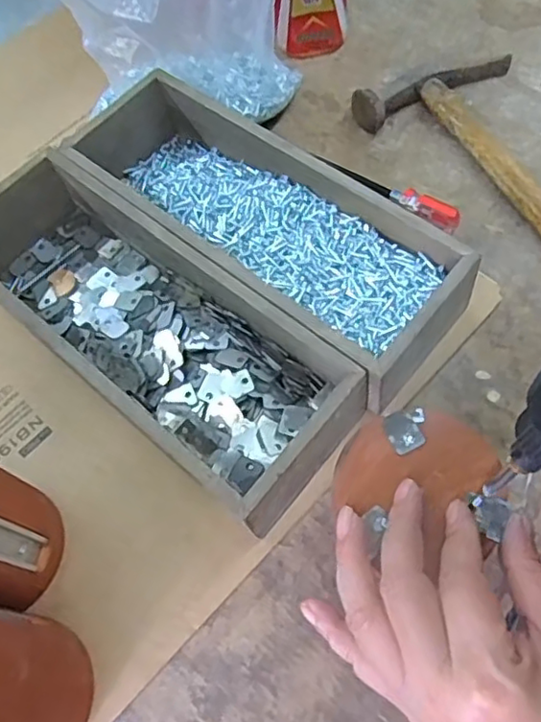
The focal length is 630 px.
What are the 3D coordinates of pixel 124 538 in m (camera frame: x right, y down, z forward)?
(-0.085, 0.104, 0.381)

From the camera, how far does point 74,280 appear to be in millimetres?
453

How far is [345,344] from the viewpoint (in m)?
0.34

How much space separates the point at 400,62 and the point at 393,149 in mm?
99

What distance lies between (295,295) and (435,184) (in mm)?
169

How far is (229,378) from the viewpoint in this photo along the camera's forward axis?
386 millimetres

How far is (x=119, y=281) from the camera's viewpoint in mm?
446

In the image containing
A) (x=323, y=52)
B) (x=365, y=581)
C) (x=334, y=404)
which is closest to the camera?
(x=365, y=581)

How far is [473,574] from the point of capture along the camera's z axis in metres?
0.24

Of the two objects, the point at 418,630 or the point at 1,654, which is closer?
the point at 418,630

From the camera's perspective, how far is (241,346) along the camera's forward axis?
1.288 ft

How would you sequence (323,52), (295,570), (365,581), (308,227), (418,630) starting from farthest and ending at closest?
(323,52)
(308,227)
(295,570)
(365,581)
(418,630)

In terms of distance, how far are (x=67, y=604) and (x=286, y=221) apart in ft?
0.87

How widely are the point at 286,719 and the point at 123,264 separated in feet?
1.00

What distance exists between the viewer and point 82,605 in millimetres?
368

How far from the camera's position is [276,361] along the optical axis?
38.2 cm

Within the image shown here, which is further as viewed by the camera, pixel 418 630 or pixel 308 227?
pixel 308 227

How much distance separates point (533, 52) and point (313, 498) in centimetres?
42.6

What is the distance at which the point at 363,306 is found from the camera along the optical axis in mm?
388

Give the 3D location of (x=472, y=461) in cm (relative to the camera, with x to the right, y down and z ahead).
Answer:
(9.3, 4.6, 28.5)

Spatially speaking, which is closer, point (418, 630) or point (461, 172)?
point (418, 630)

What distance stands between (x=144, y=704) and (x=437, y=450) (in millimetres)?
212

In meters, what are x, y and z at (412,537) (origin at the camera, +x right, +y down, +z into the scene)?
(0.058, 0.071, 0.253)
